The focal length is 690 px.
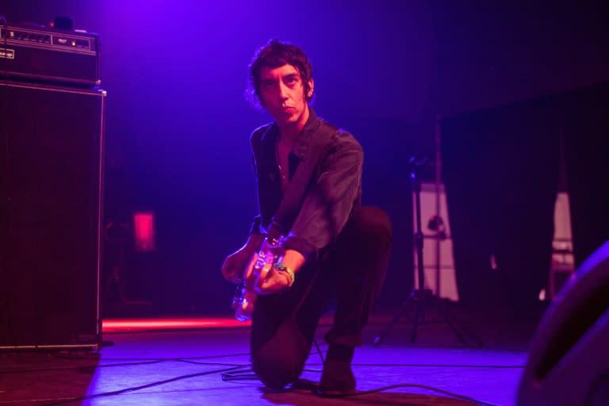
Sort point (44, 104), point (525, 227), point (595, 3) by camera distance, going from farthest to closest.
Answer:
point (525, 227) > point (595, 3) > point (44, 104)

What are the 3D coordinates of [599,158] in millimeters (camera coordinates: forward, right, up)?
(7375, 3158, 479)

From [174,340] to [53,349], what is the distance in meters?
1.35

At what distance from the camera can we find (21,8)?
5.73m

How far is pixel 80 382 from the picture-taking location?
7.72ft

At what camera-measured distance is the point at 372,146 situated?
9266mm

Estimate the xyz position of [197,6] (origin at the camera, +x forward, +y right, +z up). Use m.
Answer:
(6.07, -0.95, 1.73)

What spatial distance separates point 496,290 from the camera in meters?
8.45

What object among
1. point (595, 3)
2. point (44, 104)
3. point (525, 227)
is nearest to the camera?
point (44, 104)

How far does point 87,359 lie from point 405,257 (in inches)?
270

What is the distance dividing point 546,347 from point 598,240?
272 inches

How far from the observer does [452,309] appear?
26.6 ft

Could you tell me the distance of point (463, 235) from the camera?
29.0 feet

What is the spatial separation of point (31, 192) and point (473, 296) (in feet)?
22.1

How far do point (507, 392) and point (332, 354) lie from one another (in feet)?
1.82

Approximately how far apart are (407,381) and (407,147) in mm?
7319

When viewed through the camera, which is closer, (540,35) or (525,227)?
(540,35)

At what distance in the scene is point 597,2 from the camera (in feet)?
18.0

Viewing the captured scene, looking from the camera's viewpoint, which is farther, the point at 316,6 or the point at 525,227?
the point at 525,227

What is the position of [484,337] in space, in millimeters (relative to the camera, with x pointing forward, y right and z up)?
(4695, 1223, -915)

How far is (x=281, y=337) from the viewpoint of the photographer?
2.19 m

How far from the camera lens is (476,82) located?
7.53 m
